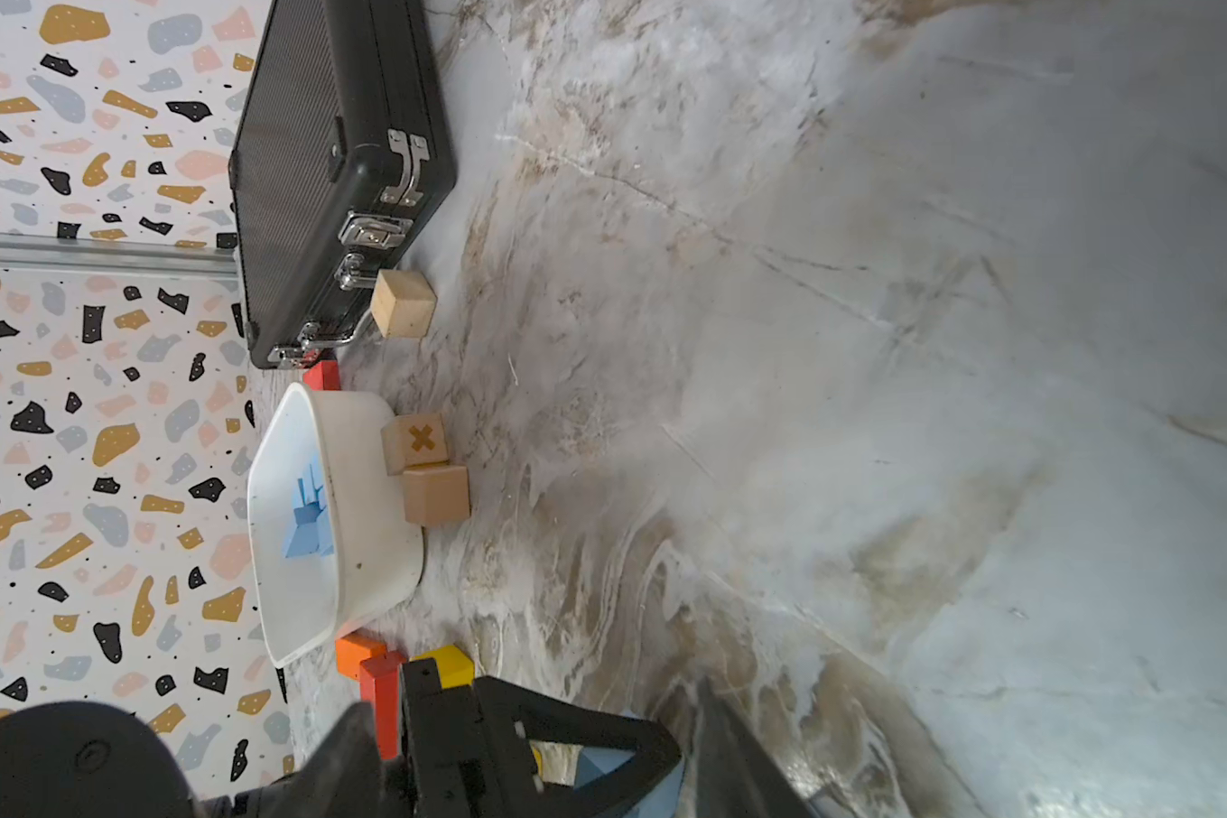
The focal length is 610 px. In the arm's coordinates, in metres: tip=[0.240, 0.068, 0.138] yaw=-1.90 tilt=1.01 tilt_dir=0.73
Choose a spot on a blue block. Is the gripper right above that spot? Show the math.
Blue block: pixel (650, 813)
Going straight down, the gripper lands at: (912, 576)
Offset right in the image: about -0.079 m
Offset up in the image: about -0.101 m
Image right, in the arm's axes = (cos(yaw), sin(yaw)) = (cos(-1.90), sin(-1.90)) = (-0.323, -0.946)
Image up, in the arm's axes = (-sin(yaw), cos(yaw)) = (0.946, -0.323)
Move = offset right * image right + offset up * image up = -0.079 * (-0.323, -0.946) + (-0.101) * (0.946, -0.323) = (-0.070, 0.107) m
New position = tip + move = (0.240, 0.068) + (-0.070, 0.107) = (0.170, 0.175) m
Length of the move = sqrt((-0.070)^2 + 0.107^2) = 0.128 m
Lined up (within 0.02 m)? 0.128 >= 0.02, so no
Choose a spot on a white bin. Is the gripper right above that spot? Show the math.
White bin: pixel (361, 577)
Going straight down, the gripper lands at: (912, 576)
Offset right in the image: about -0.289 m
Offset up in the image: about -0.069 m
Image right, in the arm's axes = (cos(yaw), sin(yaw)) = (cos(-1.90), sin(-1.90)) = (-0.323, -0.946)
Image up, in the arm's axes = (-sin(yaw), cos(yaw)) = (0.946, -0.323)
Move = offset right * image right + offset up * image up = -0.289 * (-0.323, -0.946) + (-0.069) * (0.946, -0.323) = (0.028, 0.296) m
New position = tip + move = (0.240, 0.068) + (0.028, 0.296) = (0.268, 0.364) m
Length of the move = sqrt(0.028^2 + 0.296^2) = 0.297 m
Lined up (within 0.02 m)? 0.297 >= 0.02, so no
